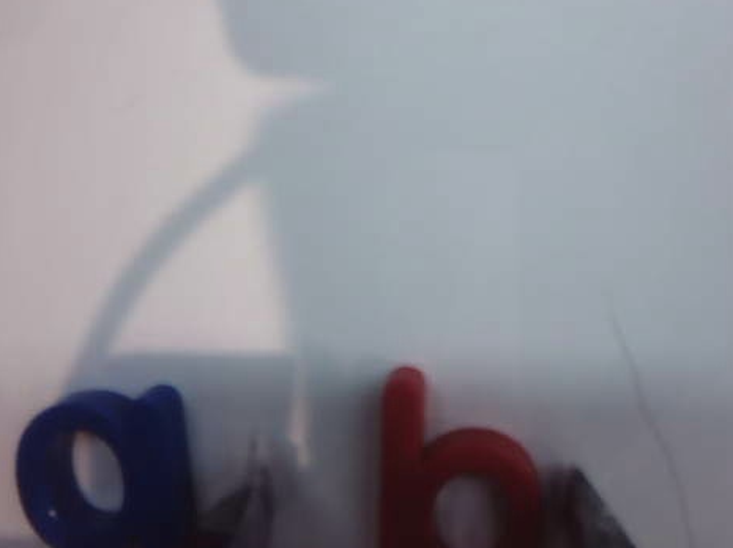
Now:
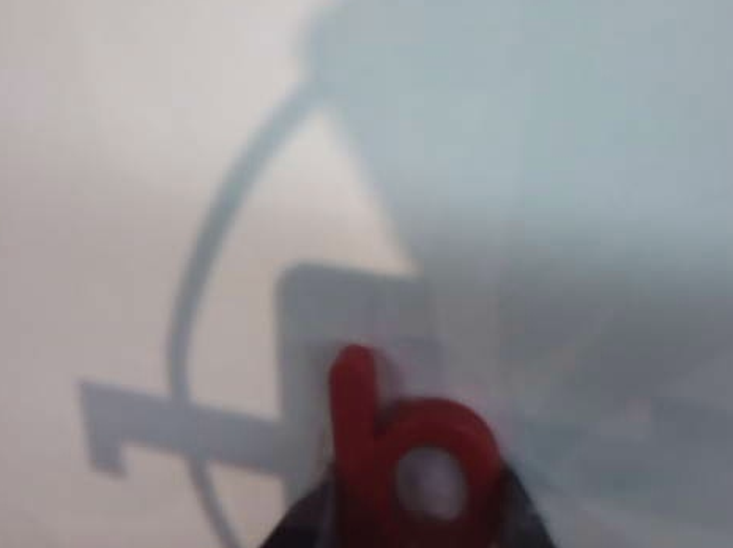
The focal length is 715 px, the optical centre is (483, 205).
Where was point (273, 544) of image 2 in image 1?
on the gripper
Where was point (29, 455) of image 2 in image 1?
out of view
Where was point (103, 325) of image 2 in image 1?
out of view
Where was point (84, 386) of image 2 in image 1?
out of view
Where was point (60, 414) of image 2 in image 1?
out of view
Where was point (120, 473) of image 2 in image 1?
out of view
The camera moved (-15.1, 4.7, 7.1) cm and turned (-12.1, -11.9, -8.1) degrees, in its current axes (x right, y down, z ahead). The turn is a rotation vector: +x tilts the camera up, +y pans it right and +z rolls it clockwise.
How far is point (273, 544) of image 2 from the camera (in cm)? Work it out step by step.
Match in image 1: it moves with the camera, so can't triangulate
Depth by eye ≈ 8.0 cm
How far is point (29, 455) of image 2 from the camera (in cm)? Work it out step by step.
Match in image 1: out of view, so can't triangulate
Depth by eye ≈ 13.2 cm
